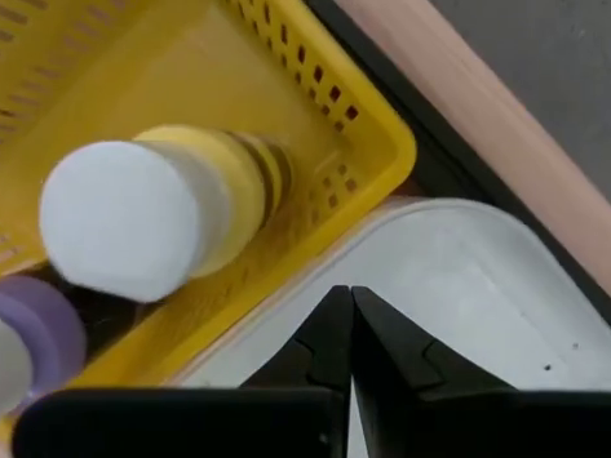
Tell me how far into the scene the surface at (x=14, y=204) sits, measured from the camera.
17.4 cm
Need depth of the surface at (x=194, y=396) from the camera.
3.5 cm
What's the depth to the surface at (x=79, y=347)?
11.5 cm
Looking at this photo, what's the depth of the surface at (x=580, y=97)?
77.8 cm
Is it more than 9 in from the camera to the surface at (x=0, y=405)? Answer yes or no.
no
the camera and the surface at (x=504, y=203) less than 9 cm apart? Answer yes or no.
no
